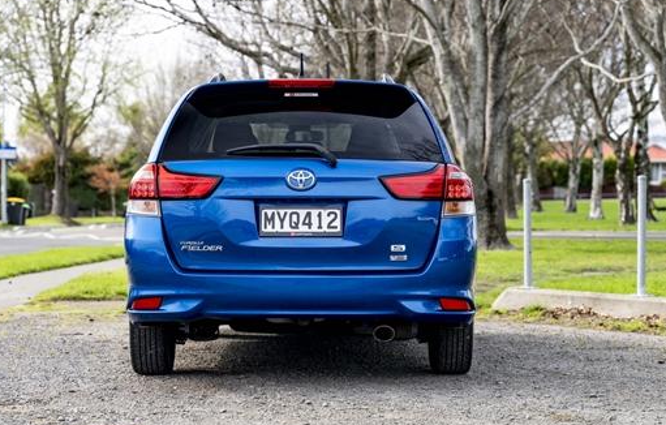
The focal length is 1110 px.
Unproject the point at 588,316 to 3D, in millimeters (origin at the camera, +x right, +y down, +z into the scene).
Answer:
(2262, 918, 9899)

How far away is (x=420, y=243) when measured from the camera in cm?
613

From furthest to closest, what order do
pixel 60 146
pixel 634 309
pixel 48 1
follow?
pixel 60 146 → pixel 48 1 → pixel 634 309

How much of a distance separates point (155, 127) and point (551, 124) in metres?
21.3

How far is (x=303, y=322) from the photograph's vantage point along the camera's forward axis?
20.2 ft

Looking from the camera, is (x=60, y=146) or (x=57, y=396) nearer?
(x=57, y=396)

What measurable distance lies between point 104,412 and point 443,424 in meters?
1.66

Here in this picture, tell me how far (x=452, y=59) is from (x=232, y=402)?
621 inches

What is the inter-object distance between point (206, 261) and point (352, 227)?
0.82 m

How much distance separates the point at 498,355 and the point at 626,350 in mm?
979

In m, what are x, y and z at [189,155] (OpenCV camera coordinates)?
(-0.81, -0.32, 6.23)

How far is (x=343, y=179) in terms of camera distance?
6109mm

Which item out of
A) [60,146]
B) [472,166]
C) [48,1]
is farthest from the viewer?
[60,146]

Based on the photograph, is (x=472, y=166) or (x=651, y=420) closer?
(x=651, y=420)

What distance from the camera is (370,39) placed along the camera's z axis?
2349cm

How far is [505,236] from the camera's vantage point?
21.8 meters

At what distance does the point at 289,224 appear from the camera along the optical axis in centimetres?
605

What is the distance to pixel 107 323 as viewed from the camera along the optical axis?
9.76m

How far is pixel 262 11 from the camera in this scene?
2492cm

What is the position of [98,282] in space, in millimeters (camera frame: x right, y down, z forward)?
(-3010, 895, 14149)

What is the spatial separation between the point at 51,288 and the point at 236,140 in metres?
8.00

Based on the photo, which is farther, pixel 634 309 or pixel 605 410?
pixel 634 309

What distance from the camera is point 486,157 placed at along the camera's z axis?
68.8 feet
